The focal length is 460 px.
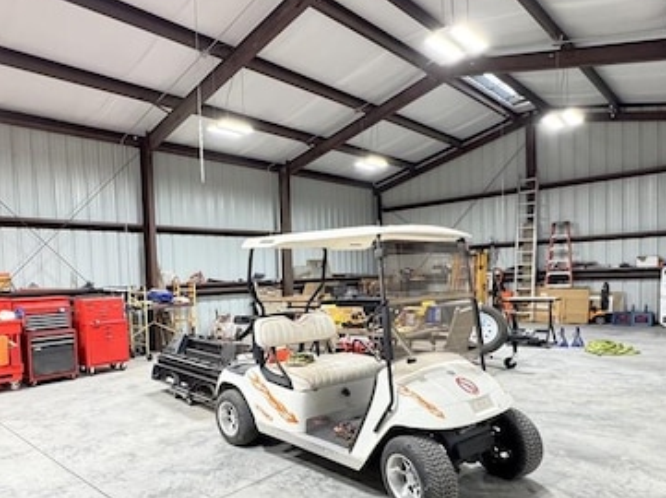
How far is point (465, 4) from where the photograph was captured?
8.02 metres

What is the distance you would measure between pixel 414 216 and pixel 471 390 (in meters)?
13.6

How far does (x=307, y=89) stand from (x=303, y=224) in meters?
5.10

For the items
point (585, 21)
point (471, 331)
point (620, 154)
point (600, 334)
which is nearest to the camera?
point (471, 331)

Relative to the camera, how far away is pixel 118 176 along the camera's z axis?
9.33 metres

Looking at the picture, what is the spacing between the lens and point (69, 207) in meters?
8.37

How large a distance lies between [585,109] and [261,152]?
814 centimetres

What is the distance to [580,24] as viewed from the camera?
28.3ft

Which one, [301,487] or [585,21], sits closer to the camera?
[301,487]

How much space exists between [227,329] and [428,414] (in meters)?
5.52

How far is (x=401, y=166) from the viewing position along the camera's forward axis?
1627 centimetres

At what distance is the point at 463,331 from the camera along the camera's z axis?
3594 millimetres

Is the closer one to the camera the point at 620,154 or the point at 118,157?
the point at 118,157

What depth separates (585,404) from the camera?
548 cm

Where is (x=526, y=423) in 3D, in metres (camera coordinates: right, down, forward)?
(1.29, 1.23, 3.41)

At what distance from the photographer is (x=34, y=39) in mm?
6304

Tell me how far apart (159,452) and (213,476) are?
75 centimetres

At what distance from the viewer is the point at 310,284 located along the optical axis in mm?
11632

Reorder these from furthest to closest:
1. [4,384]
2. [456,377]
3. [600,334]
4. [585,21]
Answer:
[600,334] > [585,21] > [4,384] > [456,377]

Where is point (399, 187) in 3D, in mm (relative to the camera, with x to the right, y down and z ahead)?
(2041, -2000, 17040)

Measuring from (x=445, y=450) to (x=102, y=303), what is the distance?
629cm

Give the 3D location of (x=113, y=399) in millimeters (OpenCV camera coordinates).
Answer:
(-2867, 1962, 5434)

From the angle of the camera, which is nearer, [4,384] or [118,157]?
[4,384]
